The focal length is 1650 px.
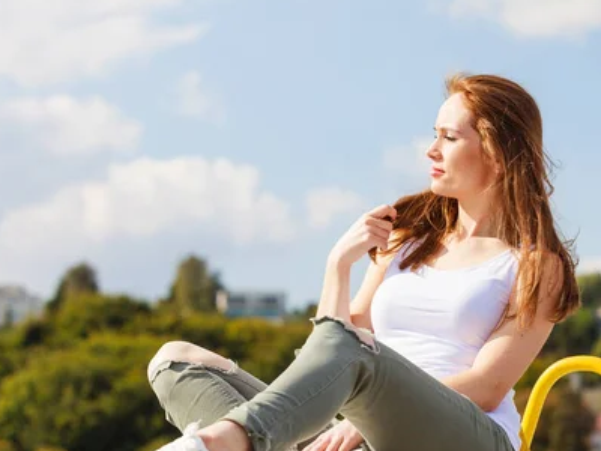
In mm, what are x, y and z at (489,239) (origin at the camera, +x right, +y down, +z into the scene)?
(534, 40, 4674)

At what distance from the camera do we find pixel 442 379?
14.2 ft

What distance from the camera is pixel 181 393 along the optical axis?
4359 millimetres

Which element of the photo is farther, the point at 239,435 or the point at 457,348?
the point at 457,348

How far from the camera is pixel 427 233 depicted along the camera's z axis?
15.8 feet

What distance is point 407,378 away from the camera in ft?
12.8

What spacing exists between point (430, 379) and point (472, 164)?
90 cm

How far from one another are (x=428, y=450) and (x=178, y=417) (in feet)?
2.52

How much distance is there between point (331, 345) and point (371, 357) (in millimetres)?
107

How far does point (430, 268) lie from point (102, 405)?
2821 inches

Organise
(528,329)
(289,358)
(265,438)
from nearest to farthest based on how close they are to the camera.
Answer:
(265,438)
(528,329)
(289,358)

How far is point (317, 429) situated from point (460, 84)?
1367 mm

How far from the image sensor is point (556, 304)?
4.44 m

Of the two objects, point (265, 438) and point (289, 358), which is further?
point (289, 358)

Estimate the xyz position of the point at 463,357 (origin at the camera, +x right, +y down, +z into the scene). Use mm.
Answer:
(437, 352, 4420)

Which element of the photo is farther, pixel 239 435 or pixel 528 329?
pixel 528 329

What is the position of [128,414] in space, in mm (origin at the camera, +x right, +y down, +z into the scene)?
(-7737, 8482, 74414)

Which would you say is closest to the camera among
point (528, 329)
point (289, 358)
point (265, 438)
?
point (265, 438)

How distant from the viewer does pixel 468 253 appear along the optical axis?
4663 mm

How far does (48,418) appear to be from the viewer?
77237 mm

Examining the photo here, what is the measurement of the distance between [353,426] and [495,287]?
604mm

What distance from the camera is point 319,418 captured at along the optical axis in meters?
3.77

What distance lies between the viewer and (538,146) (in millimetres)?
4701
